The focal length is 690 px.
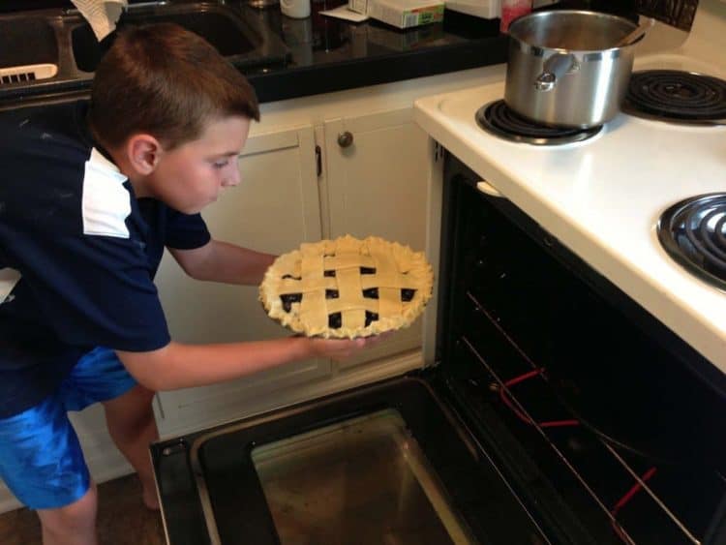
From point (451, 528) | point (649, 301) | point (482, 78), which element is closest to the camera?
point (649, 301)

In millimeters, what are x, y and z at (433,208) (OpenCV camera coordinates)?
(104, -95, 1023)

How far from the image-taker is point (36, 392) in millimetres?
1015

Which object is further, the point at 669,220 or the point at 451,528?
the point at 451,528

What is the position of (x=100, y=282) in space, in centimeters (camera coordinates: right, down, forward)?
(-31, 1, 80)

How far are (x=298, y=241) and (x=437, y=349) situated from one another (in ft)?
1.37

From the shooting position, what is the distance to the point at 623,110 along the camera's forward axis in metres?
0.96

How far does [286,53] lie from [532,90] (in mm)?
540

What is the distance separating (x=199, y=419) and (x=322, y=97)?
79cm

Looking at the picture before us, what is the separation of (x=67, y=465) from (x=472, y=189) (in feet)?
2.52

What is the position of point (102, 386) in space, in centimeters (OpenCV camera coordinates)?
(-47, 20, 123)

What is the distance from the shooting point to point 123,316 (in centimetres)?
83

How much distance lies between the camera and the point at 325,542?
3.41ft

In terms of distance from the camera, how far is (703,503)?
87 centimetres

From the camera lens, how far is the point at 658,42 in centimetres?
137

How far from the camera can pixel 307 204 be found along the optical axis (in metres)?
1.39

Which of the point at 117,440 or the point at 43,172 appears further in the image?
the point at 117,440

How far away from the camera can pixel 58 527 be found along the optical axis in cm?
118

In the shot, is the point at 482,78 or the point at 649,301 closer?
the point at 649,301

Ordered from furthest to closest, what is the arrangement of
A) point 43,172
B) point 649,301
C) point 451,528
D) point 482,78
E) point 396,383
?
point 482,78
point 396,383
point 451,528
point 43,172
point 649,301

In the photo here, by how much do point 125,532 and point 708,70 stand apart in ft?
4.75

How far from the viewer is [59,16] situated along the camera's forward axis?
148cm

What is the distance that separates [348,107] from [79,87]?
1.56 feet
